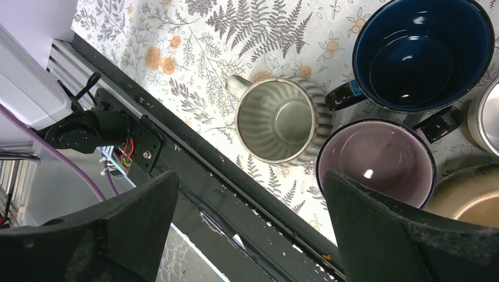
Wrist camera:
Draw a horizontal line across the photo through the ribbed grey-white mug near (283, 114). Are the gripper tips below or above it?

Below.

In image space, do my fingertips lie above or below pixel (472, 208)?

Above.

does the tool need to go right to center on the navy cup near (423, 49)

Yes.

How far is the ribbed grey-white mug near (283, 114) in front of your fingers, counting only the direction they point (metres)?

About 0.155m.

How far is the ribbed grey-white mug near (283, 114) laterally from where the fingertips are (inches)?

1.6in right.

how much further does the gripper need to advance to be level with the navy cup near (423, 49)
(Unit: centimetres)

About 14.8cm.

